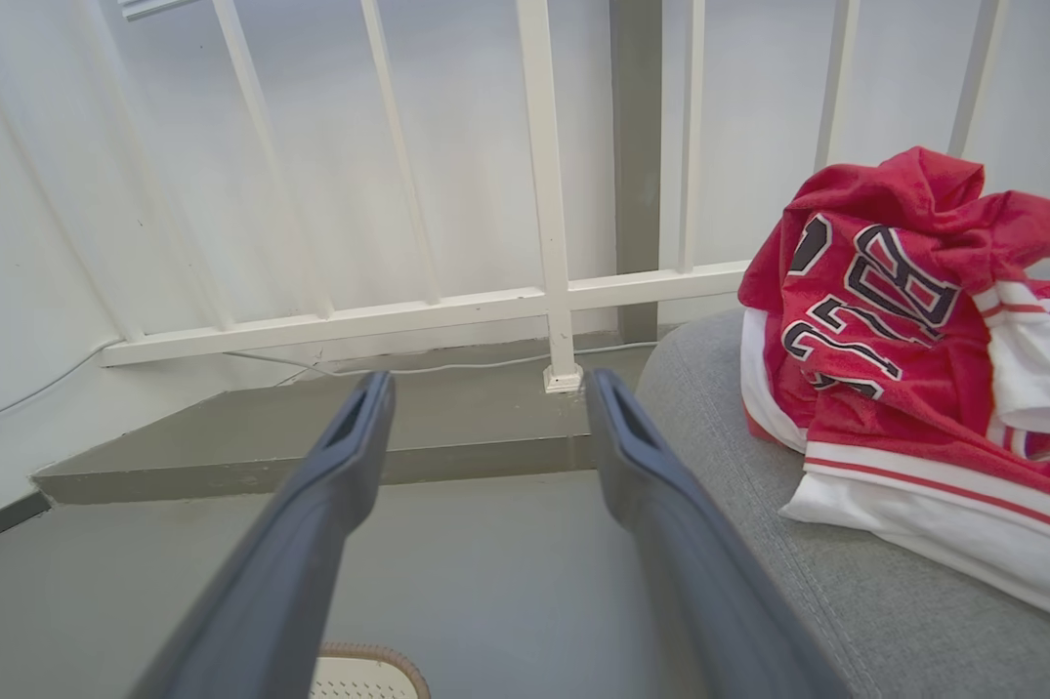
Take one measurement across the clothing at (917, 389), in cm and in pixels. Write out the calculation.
Physical span ~ 20.8 cm
Endpoints: (917, 148), (917, 552)
Span in the image = 552 - 148 = 404 px
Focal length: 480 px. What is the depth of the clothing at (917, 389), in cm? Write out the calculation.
Distance from the camera = focal length * physical span / span in the image = 480 * 20.8 / 404 = 24.7 cm
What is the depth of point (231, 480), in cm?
85.6
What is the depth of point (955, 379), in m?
0.224
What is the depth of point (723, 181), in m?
0.888
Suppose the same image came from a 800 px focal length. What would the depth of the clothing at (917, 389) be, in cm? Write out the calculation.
Distance from the camera = focal length * physical span / span in the image = 800 * 20.8 / 404 = 41.2 cm
